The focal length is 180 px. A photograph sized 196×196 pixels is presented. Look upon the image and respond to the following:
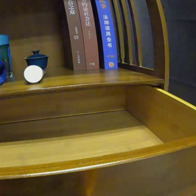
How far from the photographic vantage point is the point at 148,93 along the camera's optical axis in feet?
1.298

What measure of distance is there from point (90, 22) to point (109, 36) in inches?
2.66

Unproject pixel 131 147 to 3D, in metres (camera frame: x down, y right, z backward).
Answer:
(0.103, 0.069, -0.341)

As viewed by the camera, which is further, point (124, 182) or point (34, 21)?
point (34, 21)

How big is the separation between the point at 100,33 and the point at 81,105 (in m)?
0.233

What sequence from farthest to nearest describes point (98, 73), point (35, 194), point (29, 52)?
1. point (29, 52)
2. point (98, 73)
3. point (35, 194)

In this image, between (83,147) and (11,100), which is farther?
(11,100)

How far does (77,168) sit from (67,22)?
1.446 ft

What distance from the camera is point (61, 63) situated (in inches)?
25.26

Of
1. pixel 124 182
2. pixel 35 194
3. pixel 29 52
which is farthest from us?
pixel 29 52

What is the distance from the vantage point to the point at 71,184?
12.0 cm

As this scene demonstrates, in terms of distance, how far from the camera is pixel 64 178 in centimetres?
11.7

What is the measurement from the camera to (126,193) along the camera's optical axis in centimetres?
14.2

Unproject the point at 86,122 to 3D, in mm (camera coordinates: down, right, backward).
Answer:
(66, -26, -428)

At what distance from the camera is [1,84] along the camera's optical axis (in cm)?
35.7

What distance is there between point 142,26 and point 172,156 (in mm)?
907

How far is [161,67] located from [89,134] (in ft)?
0.731

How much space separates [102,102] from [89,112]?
4.4 cm

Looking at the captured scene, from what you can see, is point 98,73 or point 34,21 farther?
point 34,21

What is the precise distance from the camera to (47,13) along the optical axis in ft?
1.876

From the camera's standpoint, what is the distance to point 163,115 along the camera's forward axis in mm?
353

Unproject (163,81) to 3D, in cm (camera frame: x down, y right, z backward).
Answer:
(-4.2, 13.8, -36.9)

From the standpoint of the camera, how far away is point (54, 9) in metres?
0.575
